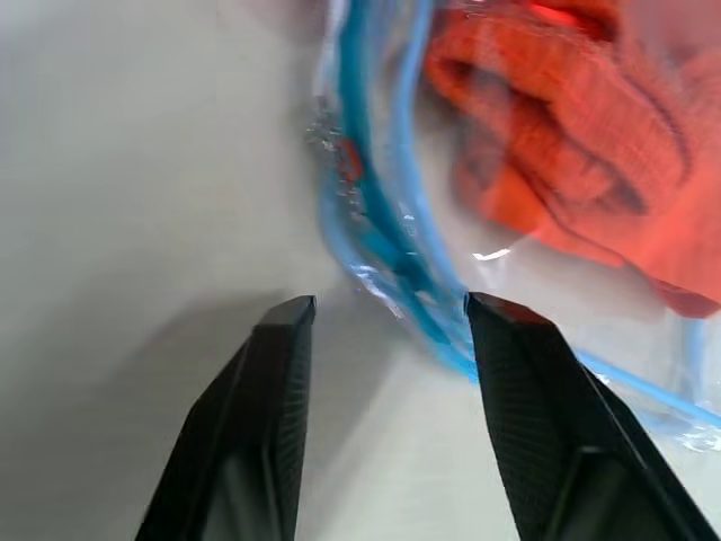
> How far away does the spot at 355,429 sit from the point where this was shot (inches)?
That's 4.3 in.
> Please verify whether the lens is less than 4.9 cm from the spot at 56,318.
no
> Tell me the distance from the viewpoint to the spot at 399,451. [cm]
The spot at 399,451 sits about 11.3 cm away.
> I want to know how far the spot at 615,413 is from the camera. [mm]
I'd say 62 mm.
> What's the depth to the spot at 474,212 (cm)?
Around 13.5 cm.
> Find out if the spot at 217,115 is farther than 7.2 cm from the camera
yes
